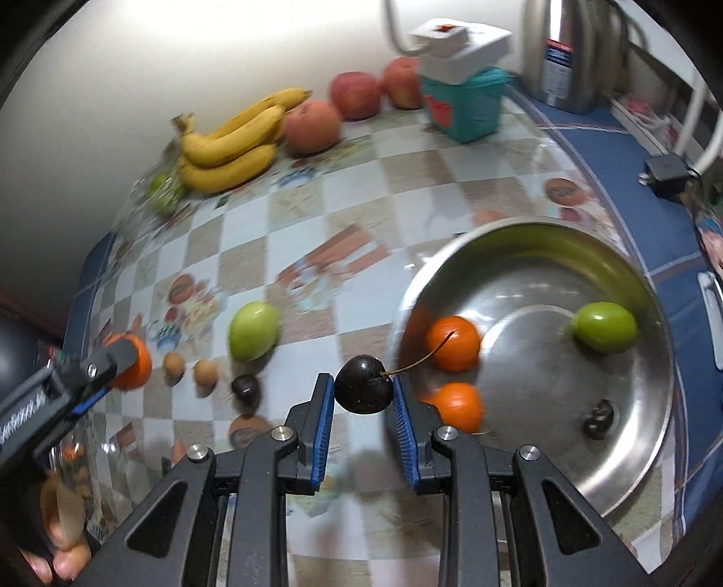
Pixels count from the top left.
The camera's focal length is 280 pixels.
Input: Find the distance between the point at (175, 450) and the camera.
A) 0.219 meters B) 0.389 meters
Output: A
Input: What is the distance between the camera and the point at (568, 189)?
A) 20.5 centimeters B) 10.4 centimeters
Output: A
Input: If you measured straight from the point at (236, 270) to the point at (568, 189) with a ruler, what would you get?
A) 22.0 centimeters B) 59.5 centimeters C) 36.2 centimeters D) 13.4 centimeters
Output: C
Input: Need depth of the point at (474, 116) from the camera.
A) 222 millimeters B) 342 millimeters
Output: A
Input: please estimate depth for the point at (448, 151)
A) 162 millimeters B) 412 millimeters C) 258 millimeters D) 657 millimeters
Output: C
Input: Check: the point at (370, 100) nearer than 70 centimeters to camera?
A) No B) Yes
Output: B
